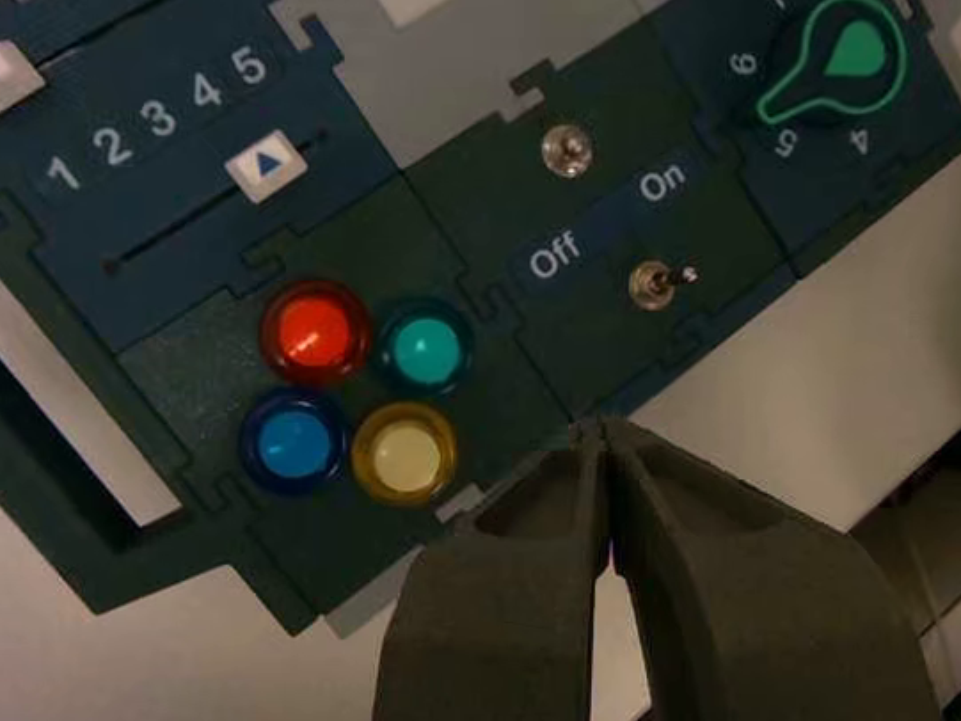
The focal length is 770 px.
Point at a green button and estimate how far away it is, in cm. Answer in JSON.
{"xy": [425, 343], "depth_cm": 23.5}
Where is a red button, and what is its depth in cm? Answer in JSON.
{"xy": [317, 322], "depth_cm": 22.7}
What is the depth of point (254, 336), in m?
0.229
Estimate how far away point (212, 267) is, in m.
0.226
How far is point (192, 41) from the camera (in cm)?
22.3
